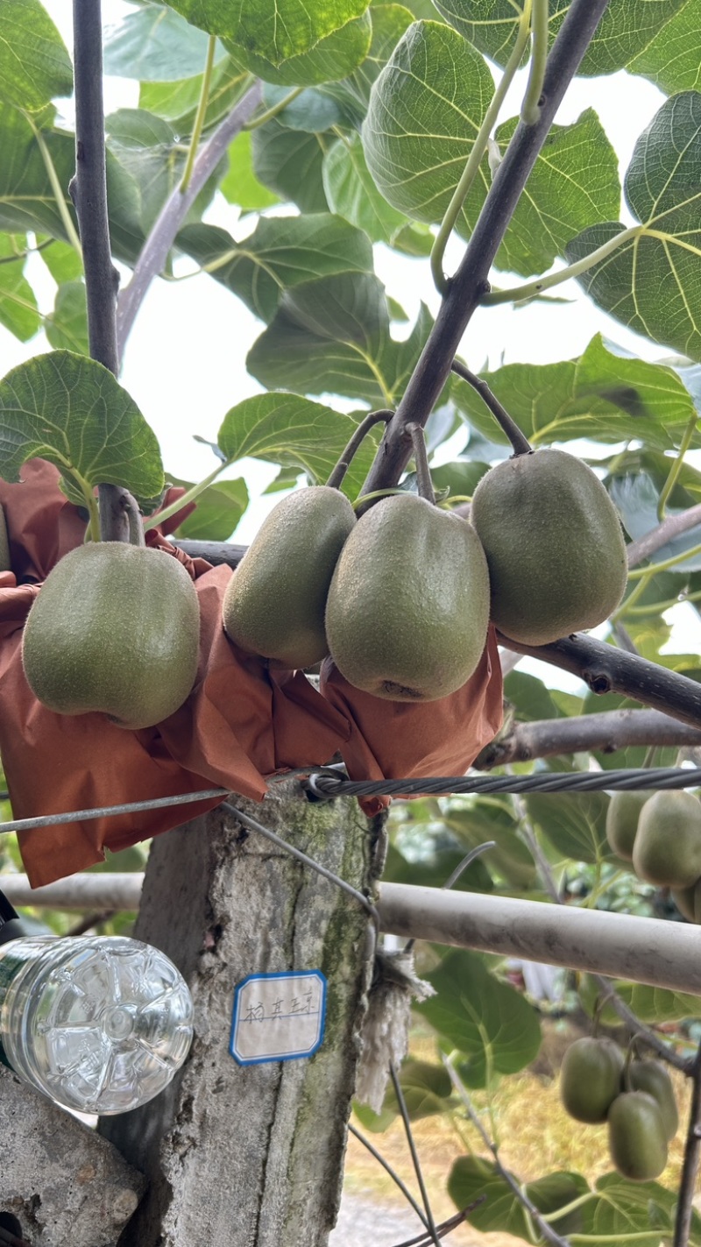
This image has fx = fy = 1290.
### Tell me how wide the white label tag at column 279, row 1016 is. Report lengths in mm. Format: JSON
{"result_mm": 41}

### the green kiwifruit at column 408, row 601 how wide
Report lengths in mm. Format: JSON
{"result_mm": 49}

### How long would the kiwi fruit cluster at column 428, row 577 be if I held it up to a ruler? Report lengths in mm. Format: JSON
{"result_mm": 128}

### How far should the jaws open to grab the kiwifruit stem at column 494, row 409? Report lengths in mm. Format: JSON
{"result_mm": 4}

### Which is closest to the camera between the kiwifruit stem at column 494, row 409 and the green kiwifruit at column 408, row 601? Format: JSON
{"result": "green kiwifruit"}

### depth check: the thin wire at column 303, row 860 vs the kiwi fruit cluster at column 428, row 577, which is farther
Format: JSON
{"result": "thin wire"}

